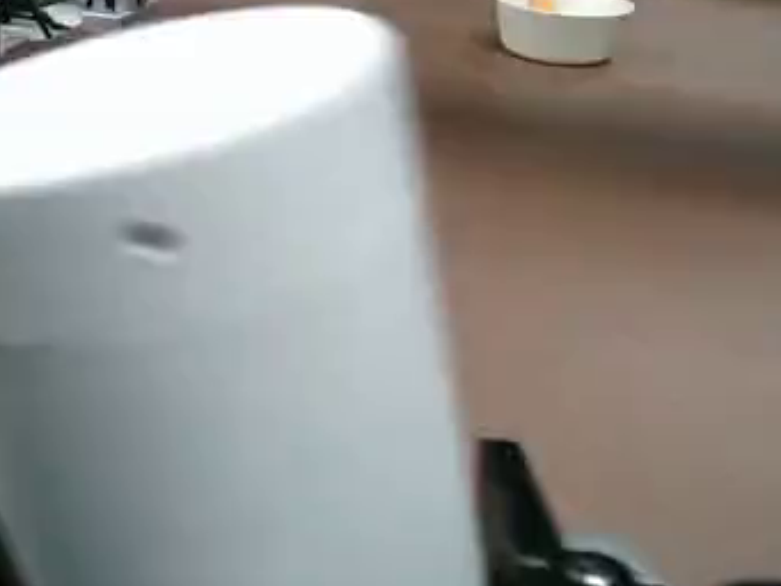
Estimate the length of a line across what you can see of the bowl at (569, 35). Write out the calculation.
Actual span: about 9.9 cm
Edges: (499, 22), (618, 28)
Span in pixels = sqrt((618 - 499)^2 + (28 - 22)^2) = 119 px
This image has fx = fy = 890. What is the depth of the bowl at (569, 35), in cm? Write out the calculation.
Depth = focal length * actual span / span in pixels = 890 * 9.9 / 119 = 74.0 cm
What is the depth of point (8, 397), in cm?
10.0
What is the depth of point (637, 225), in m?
0.48
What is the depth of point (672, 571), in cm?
26.5
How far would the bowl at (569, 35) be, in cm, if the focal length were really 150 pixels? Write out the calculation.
Depth = focal length * actual span / span in pixels = 150 * 9.9 / 119 = 12.5 cm
